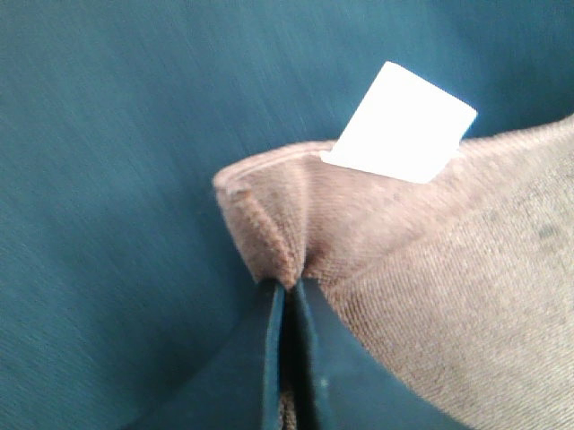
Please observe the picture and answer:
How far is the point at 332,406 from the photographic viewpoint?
6.4 cm

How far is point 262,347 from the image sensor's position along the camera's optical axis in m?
0.08

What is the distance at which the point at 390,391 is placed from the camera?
0.225 feet

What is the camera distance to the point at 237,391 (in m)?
0.07

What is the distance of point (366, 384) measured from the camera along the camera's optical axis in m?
0.07

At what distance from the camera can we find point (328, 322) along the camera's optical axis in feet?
0.30

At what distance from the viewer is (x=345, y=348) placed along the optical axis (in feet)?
0.27

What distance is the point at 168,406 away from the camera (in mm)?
63

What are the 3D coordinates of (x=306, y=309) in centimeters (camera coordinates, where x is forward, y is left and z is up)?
(9.7, -0.5, -2.5)

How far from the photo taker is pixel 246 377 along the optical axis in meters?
0.07
